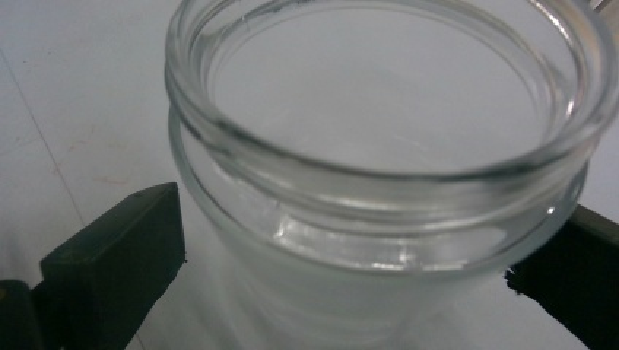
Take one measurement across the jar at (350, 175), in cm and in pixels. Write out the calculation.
Physical size ≈ 21.4 cm
Edges: (183, 175), (584, 175)
Size in the image = 584 - 183 = 401 px
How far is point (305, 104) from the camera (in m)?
0.201
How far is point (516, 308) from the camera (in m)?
0.125
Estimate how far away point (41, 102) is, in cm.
19.7
